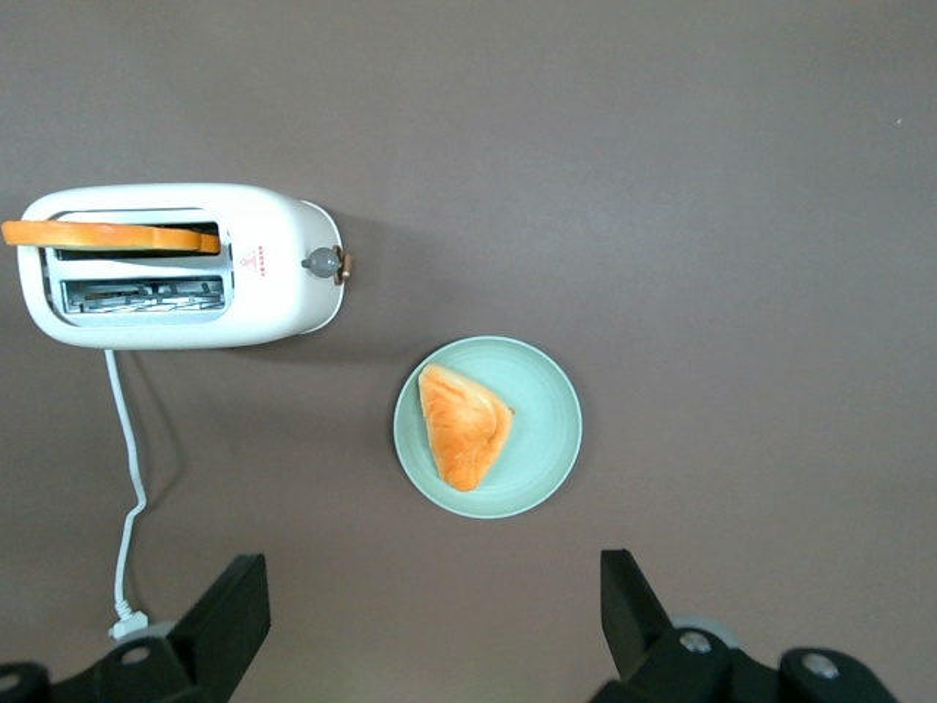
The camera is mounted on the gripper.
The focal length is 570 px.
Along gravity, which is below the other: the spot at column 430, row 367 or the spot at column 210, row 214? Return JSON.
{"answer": "spot at column 430, row 367"}
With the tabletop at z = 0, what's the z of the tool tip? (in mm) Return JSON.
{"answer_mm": 458}
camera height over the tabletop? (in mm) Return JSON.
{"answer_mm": 604}
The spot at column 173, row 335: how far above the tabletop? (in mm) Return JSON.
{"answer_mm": 162}
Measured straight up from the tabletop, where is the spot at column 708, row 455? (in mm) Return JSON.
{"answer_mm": 0}
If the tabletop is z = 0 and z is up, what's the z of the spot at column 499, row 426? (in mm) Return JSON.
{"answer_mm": 29}
